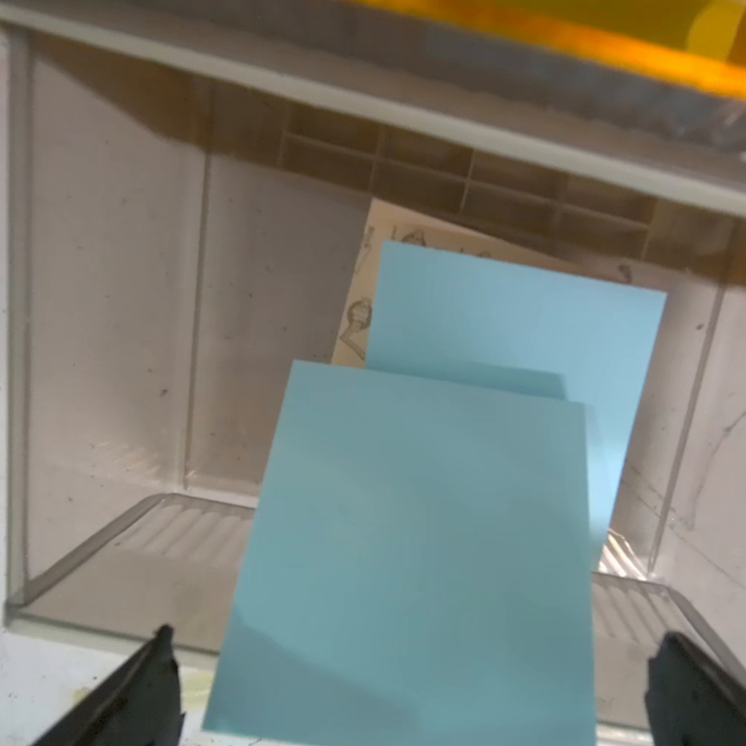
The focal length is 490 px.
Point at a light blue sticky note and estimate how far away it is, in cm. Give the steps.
Location: (408, 644)
Edges: (249, 544), (590, 594)
Size in the image = √((590 − 249)² + (594 − 544)²) = 345 px
True size ≈ 7.5 cm
Depth = focal length × true size ÷ size in the image = 490 × 7.5 ÷ 345 = 10.7 cm
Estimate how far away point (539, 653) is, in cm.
10.2
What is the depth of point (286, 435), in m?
0.12
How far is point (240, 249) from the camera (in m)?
0.17
